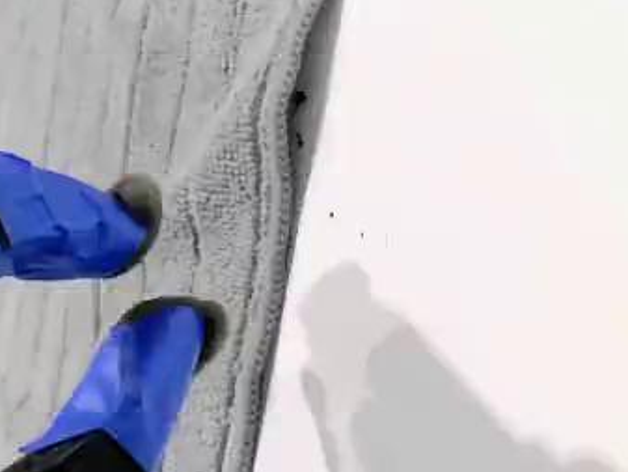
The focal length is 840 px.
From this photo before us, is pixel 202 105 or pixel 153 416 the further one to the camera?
pixel 202 105

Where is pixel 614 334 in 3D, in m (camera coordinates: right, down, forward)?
(0.037, 0.012, 0.107)

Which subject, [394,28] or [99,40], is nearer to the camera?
[394,28]

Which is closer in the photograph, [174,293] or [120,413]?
[120,413]

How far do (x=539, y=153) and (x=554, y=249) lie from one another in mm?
14

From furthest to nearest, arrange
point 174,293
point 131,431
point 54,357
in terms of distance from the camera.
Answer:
1. point 54,357
2. point 174,293
3. point 131,431

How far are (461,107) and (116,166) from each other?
0.424 feet

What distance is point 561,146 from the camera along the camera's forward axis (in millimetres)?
117

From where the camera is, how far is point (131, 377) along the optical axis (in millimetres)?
114

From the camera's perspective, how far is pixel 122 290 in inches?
8.61

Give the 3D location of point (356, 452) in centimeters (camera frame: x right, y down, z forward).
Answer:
(0.7, 3.6, 14.2)

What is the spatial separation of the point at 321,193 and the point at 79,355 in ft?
0.375

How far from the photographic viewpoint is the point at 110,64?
0.813 feet

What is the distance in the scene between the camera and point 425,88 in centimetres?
13.9

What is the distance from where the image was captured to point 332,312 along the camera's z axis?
15.2 cm

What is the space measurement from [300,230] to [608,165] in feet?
0.217

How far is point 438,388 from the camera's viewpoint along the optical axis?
12.9cm

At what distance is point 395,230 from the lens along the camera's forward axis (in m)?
0.141

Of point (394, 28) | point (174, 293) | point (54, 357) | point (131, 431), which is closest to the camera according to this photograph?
point (131, 431)

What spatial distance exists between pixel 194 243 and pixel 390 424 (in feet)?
0.234

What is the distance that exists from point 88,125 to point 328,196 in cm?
12.8

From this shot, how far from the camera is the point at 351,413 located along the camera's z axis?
14.4 cm

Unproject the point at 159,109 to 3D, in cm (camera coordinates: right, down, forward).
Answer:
(-4.0, -3.3, 21.7)
